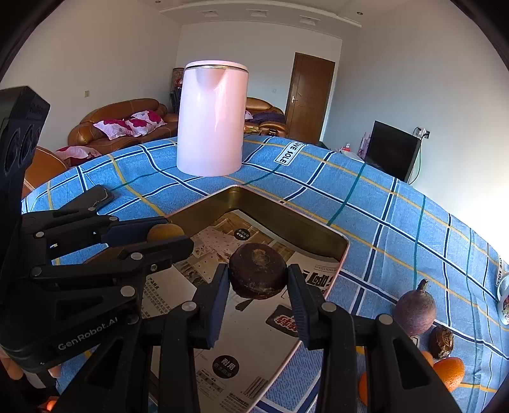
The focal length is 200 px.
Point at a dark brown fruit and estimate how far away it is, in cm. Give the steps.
Position in the image: (258, 274)
Edge pixels: (229, 271), (286, 271)
Span in pixels = 286 − 229 = 57 px
Physical span ≈ 3.4 cm
Depth = focal length × physical span ÷ span in pixels = 200 × 3.4 ÷ 57 = 11.9 cm
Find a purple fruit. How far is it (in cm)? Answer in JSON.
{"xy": [407, 316], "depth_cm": 12.4}
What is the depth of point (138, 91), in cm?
243.5
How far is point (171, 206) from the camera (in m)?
0.251
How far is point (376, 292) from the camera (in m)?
0.176
